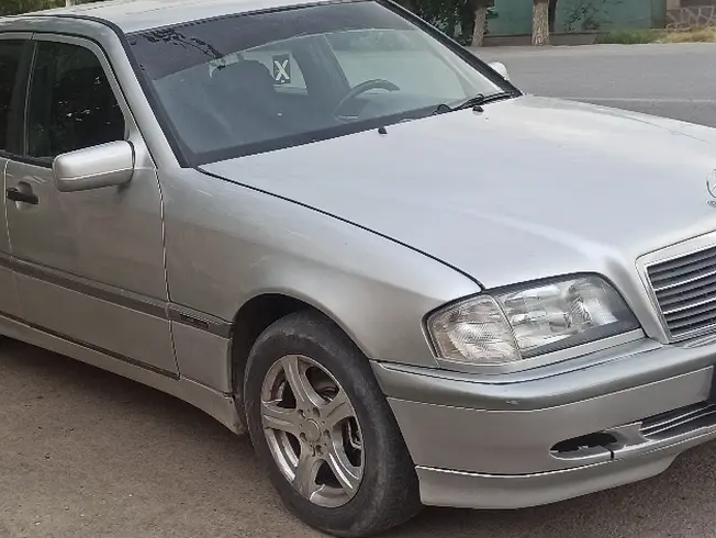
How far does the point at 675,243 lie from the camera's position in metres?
4.20

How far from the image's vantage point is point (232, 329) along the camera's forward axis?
4.65m

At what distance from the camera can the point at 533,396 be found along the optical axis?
3.89 m

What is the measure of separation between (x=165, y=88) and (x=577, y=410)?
6.83ft

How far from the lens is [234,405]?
4.76 metres

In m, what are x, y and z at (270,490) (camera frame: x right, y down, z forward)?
(-0.29, 0.73, 4.94)

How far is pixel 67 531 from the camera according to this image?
474 centimetres

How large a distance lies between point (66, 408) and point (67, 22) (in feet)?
5.09

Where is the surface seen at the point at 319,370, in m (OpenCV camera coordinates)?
(-0.12, 0.30, 4.39)

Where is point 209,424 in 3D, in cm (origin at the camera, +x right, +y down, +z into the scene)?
(-57, 59, 566)

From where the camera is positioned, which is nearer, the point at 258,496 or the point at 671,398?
the point at 671,398

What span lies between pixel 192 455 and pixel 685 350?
6.48 feet

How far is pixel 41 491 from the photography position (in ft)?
16.8

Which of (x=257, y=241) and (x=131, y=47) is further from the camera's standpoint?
(x=131, y=47)

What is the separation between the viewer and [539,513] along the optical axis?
4545 mm

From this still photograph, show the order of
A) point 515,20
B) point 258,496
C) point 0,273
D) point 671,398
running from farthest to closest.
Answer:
point 515,20 → point 0,273 → point 258,496 → point 671,398

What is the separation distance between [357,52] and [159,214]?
123 cm

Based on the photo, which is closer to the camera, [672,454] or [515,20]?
[672,454]

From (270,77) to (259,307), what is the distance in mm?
1152

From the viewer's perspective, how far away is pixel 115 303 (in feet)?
17.2

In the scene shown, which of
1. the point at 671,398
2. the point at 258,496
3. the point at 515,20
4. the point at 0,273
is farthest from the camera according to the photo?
the point at 515,20

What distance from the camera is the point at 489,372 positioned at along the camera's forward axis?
3.96m

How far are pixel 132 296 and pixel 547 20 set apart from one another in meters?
28.7
